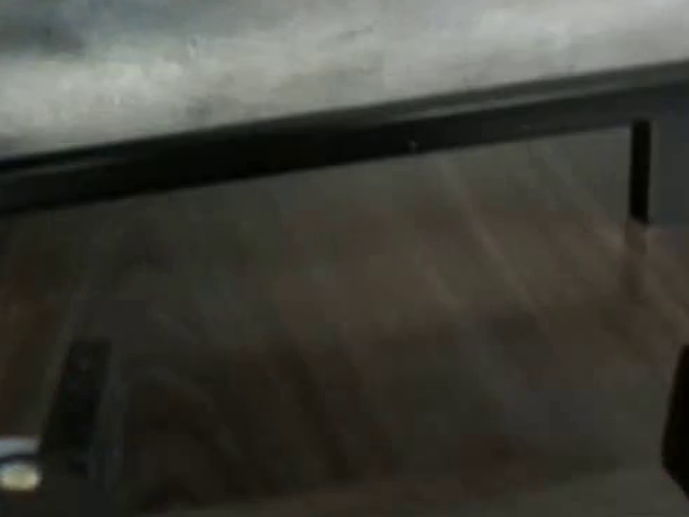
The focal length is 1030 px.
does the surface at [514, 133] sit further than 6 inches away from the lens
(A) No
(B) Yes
B
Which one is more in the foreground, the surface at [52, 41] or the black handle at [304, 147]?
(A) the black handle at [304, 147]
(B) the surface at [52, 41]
A
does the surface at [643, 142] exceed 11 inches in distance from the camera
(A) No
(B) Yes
A
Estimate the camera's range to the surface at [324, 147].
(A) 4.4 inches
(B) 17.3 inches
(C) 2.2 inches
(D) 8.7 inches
D
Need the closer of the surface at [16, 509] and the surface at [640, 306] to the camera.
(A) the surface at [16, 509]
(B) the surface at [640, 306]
A
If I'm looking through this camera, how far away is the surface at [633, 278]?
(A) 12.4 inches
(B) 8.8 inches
B
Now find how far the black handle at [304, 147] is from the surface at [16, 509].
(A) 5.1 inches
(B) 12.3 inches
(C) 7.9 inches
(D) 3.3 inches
A
